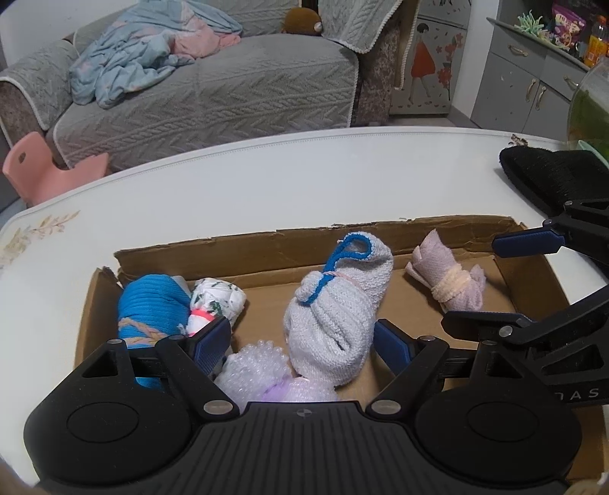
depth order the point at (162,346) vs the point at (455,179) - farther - The point at (455,179)
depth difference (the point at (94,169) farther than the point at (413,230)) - 56 cm
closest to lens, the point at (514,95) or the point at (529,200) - The point at (529,200)
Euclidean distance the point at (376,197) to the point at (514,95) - 128 cm
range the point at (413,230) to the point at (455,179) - 16 cm
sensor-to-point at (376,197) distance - 27 cm
